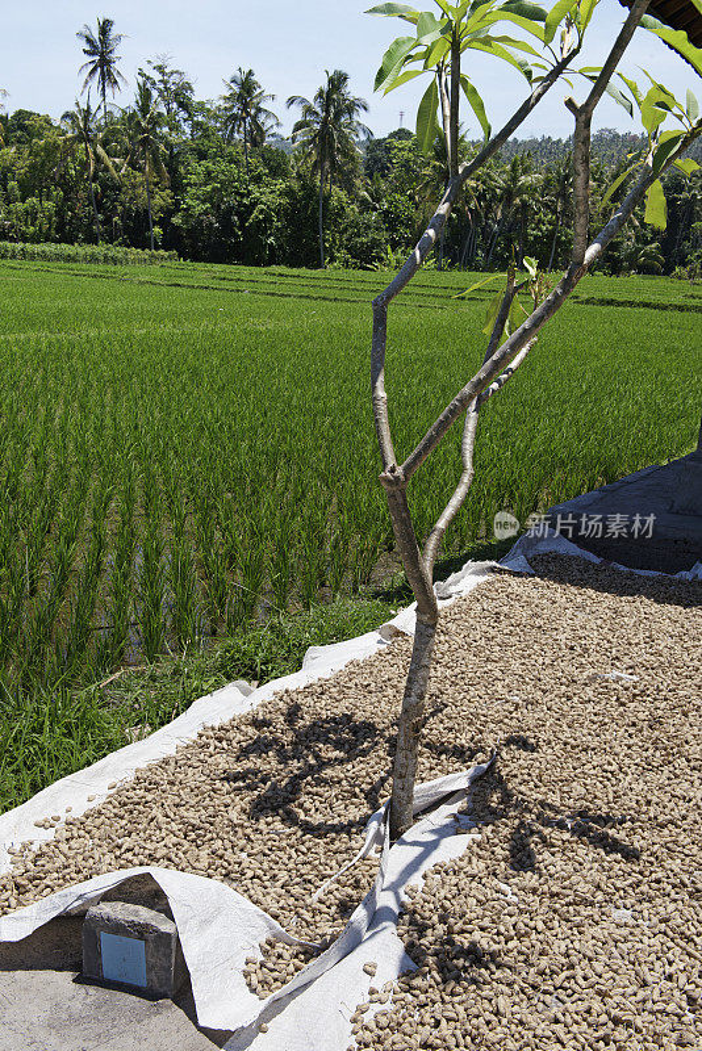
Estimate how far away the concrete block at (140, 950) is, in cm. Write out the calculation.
Edges: (82, 954), (182, 954)
True span ≈ 20.5 cm
Span in the image = 182 − 82 = 100 px
Focal length ≈ 800 px
Depth = focal length × true span / span in the image = 800 × 20.5 / 100 = 164.0 cm
